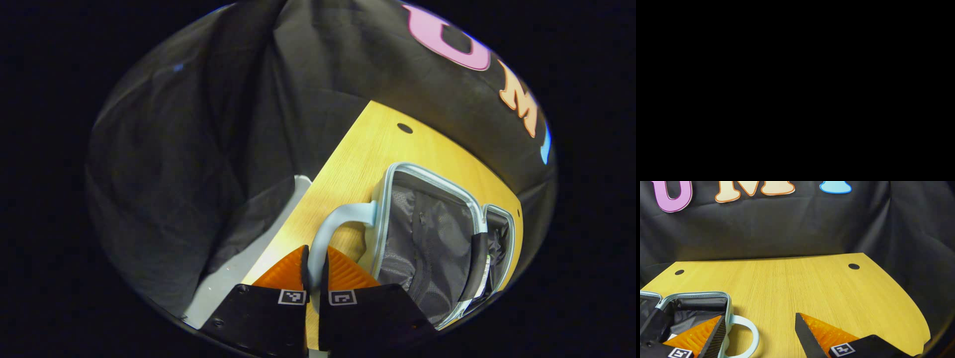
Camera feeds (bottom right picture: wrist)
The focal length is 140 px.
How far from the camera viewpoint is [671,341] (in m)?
0.062

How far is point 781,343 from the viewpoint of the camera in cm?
30.3

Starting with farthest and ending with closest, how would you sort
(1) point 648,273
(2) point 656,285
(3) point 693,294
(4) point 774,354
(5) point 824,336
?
(1) point 648,273 > (2) point 656,285 > (3) point 693,294 > (4) point 774,354 > (5) point 824,336

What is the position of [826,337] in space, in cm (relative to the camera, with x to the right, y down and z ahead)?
(2.9, 6.5, 10.5)

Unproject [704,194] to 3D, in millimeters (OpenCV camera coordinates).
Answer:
(-393, -383, 433)

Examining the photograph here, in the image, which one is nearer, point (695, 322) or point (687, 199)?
point (695, 322)

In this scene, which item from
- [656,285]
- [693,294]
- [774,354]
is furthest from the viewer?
[656,285]

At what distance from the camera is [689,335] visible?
8.0cm

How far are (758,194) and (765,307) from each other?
51.7 centimetres

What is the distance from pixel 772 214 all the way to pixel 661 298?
1.940 feet

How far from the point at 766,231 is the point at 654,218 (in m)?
0.643

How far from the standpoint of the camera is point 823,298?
1.501ft

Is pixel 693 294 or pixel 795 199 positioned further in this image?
pixel 795 199

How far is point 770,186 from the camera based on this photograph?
502mm

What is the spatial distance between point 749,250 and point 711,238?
203 mm

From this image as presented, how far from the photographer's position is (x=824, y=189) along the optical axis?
554 mm

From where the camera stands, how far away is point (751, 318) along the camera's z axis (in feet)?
1.199

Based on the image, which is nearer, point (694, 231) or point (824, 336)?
point (824, 336)

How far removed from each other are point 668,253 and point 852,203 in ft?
3.498

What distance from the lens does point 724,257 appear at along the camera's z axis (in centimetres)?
63.8

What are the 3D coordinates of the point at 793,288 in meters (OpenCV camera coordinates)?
(-0.011, 0.077, 0.504)

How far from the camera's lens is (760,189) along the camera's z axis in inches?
19.54

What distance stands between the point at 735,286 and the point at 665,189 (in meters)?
0.668
